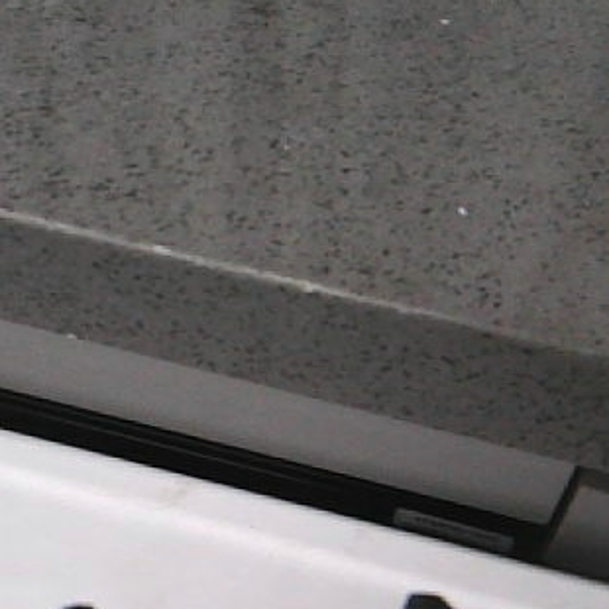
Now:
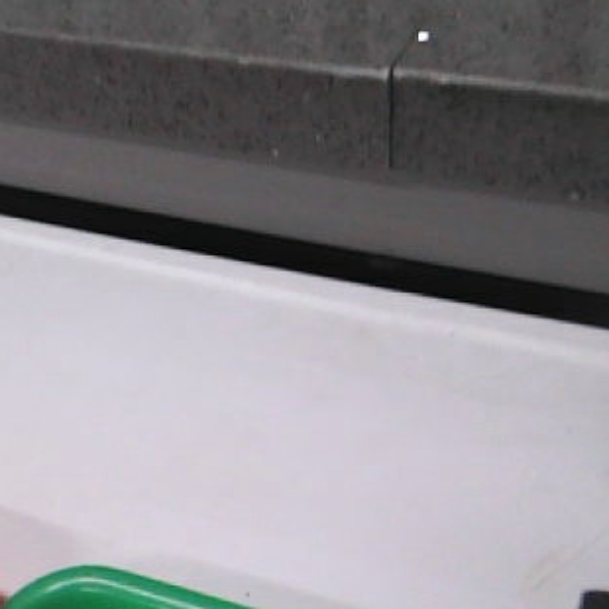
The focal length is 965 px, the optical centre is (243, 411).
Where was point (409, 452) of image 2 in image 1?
out of view
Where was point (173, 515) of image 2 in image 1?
out of view
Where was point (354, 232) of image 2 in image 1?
out of view
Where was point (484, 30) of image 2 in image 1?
out of view
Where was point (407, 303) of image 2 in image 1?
out of view
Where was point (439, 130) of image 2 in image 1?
out of view
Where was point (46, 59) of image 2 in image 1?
out of view
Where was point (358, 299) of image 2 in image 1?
out of view
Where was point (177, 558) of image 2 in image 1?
out of view
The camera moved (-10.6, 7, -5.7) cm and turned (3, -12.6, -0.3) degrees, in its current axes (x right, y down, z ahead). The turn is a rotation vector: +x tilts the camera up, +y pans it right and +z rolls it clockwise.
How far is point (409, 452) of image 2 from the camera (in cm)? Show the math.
Same point in image 1: out of view, so can't triangulate
Depth by eye ≈ 35.1 cm
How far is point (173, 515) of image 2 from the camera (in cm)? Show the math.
Same point in image 1: out of view, so can't triangulate
Depth by eye ≈ 33.9 cm
